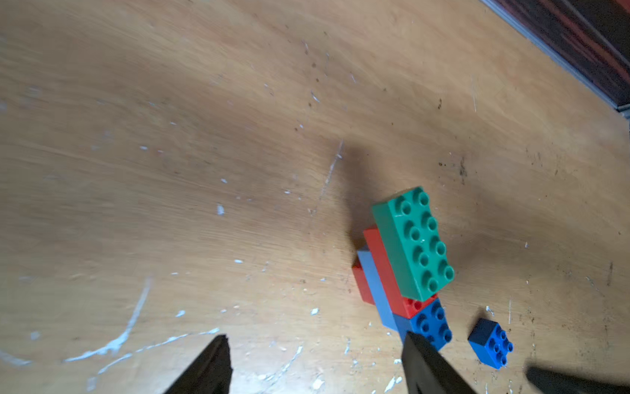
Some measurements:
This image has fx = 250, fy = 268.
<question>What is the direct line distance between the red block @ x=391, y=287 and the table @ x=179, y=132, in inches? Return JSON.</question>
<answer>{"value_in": 7.3}</answer>
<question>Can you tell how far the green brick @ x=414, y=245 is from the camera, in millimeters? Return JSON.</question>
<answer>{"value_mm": 160}</answer>
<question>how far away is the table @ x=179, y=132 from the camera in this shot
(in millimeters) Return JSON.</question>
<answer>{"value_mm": 182}</answer>
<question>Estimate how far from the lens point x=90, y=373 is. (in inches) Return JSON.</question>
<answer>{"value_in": 5.7}</answer>
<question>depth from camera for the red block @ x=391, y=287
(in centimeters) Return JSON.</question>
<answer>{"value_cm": 17.8}</answer>
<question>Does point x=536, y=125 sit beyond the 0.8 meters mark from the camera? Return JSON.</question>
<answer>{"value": false}</answer>
